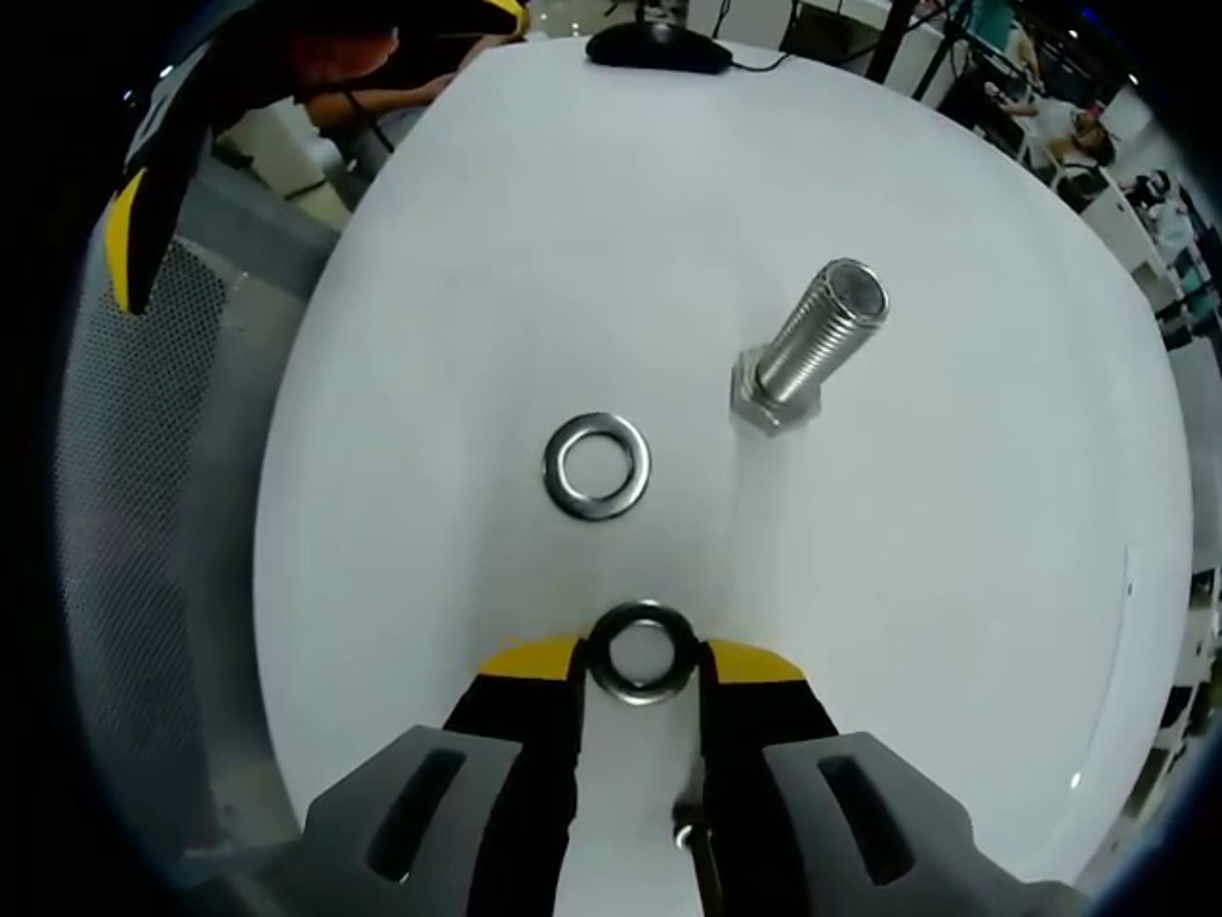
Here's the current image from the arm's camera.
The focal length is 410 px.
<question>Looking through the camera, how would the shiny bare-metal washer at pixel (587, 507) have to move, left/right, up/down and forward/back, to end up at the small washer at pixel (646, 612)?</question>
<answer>0.019 m right, 0.033 m down and 0.007 m back</answer>
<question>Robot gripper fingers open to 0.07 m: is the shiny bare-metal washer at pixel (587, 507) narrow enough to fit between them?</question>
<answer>yes</answer>
